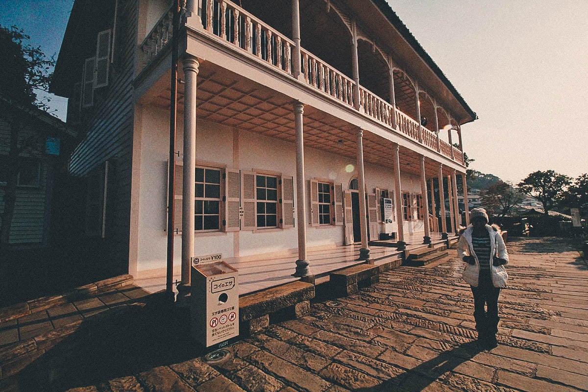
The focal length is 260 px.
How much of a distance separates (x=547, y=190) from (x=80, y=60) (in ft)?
148

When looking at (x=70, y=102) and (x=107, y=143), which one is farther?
(x=70, y=102)

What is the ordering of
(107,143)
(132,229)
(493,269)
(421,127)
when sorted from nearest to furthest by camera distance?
(493,269)
(132,229)
(107,143)
(421,127)

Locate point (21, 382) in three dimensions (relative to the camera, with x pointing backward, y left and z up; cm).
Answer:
(-214, 222, -153)

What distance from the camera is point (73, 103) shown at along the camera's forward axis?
9.05 m

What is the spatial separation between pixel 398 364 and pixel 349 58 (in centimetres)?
943

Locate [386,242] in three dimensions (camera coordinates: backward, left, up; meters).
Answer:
(-10.25, -3.61, -1.81)

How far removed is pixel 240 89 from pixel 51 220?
8.80m

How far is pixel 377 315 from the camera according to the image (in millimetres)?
3988

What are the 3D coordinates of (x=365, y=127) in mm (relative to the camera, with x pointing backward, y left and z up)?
(-7441, -2024, 1954)

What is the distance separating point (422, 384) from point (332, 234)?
23.4ft

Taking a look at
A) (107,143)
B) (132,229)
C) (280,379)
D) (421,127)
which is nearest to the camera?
(280,379)

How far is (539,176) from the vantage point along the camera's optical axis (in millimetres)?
32750

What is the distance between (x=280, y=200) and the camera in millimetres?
7711

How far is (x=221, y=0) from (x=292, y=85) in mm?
1829

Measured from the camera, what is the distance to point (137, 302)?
3.58m

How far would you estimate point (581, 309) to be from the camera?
3.92 meters

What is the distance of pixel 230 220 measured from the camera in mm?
6430

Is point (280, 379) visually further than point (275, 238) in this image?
No

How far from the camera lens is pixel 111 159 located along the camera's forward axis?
6.05 m

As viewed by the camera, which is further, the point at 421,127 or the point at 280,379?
the point at 421,127

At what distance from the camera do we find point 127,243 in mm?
5027

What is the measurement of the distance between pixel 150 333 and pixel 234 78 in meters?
4.05
